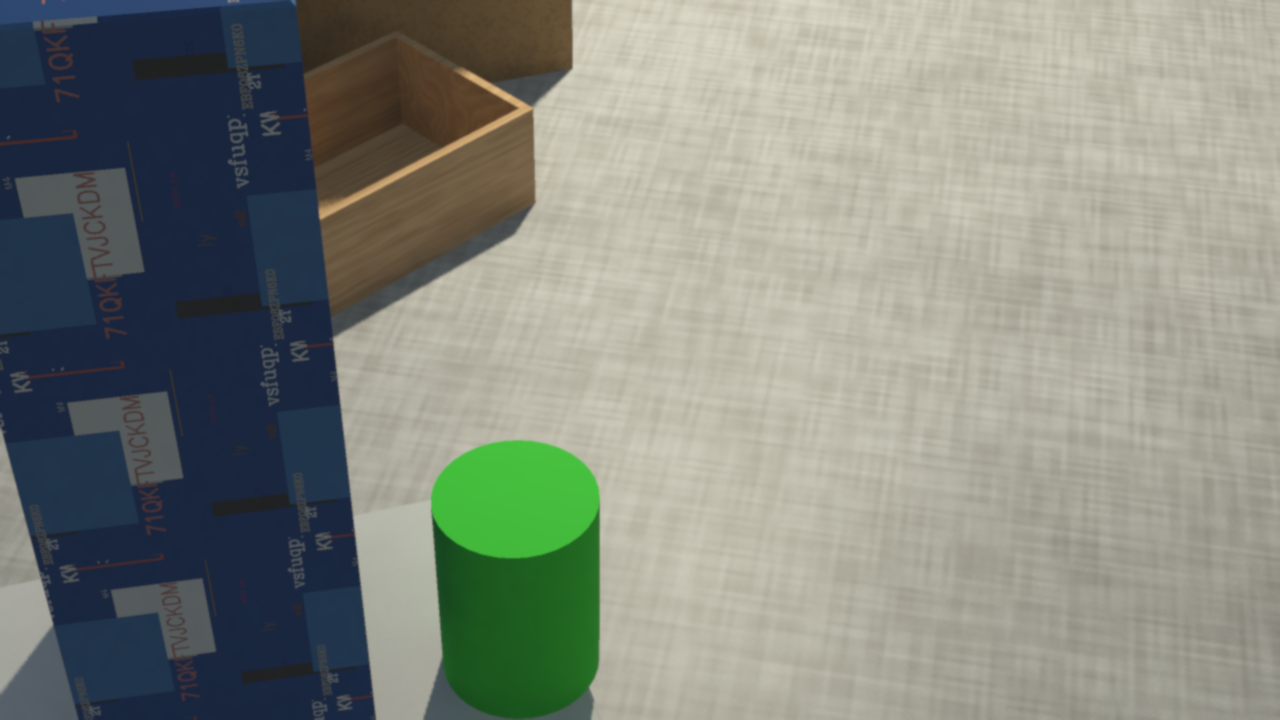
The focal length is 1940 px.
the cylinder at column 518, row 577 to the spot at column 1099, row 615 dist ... 25.7 cm
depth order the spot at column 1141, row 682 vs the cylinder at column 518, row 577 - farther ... the spot at column 1141, row 682
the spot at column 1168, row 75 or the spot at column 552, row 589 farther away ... the spot at column 1168, row 75
